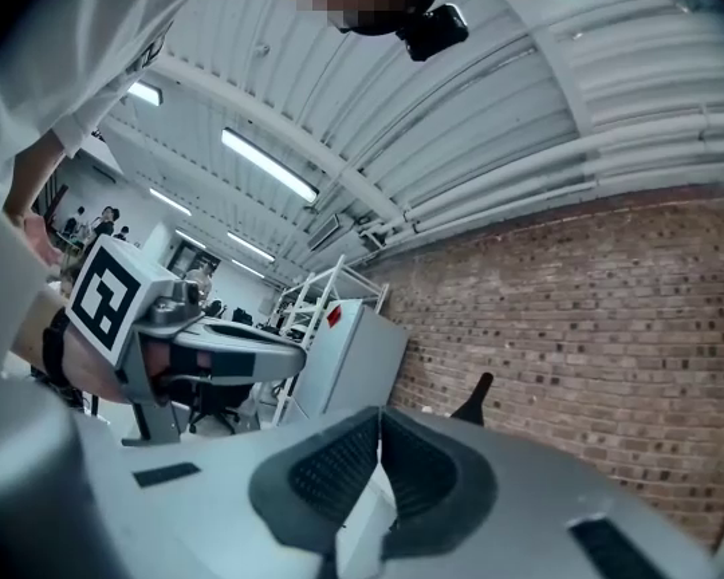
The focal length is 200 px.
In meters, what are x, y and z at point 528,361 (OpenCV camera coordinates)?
(0.882, 0.376, 0.830)

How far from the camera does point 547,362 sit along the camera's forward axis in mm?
746

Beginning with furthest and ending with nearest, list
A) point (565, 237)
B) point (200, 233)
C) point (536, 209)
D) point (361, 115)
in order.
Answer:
1. point (200, 233)
2. point (361, 115)
3. point (536, 209)
4. point (565, 237)

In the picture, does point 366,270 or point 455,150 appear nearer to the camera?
point 455,150

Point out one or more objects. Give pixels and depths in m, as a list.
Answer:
- lamp [475,400]: 0.522 m

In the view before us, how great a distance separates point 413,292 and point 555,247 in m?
1.23

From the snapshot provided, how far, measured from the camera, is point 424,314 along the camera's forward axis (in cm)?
163.7

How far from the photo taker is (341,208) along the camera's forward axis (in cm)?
267.0

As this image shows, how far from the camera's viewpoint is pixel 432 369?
131.2 centimetres

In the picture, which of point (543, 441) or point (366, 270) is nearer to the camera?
point (543, 441)

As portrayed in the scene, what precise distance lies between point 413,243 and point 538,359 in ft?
5.79

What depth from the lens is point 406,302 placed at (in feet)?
6.23

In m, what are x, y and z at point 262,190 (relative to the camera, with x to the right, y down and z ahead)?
(-1.561, -1.531, 2.869)

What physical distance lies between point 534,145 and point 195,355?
203.0 cm

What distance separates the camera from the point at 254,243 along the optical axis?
4.75 metres

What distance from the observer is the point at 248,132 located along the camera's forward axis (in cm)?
188.4

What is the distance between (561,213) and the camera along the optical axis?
3.288 feet

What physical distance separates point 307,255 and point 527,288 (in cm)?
407.6
